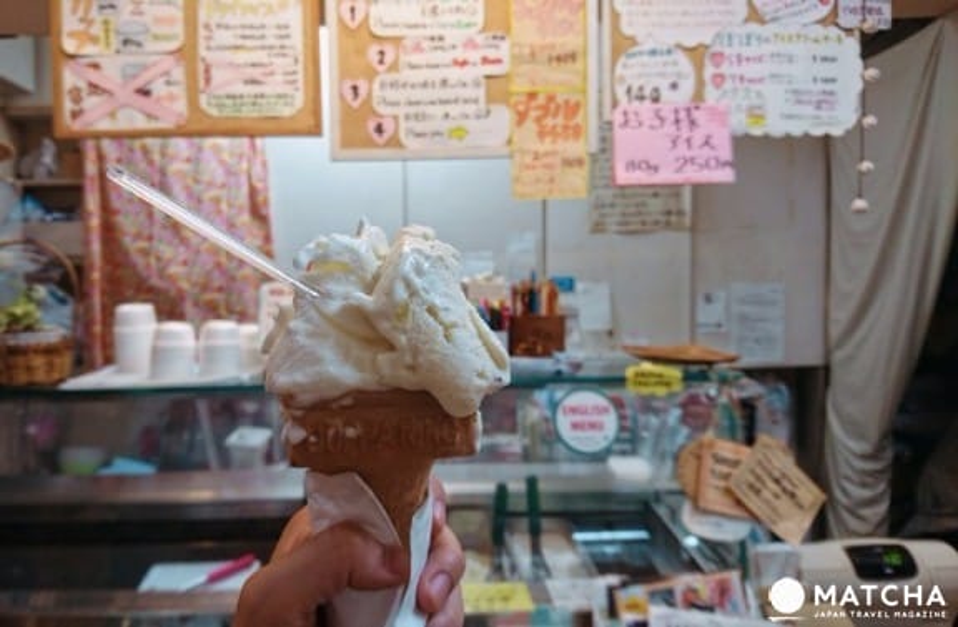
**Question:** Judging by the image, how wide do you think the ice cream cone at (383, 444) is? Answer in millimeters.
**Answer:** About 57 millimeters

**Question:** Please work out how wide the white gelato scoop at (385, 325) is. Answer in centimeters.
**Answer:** About 6.6 centimeters

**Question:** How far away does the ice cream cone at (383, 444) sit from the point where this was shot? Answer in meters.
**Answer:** About 0.292 meters

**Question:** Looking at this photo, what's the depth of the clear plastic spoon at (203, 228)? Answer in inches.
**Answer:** About 11.6 inches

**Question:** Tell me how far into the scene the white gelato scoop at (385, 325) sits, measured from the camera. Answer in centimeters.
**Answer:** About 29.6 centimeters

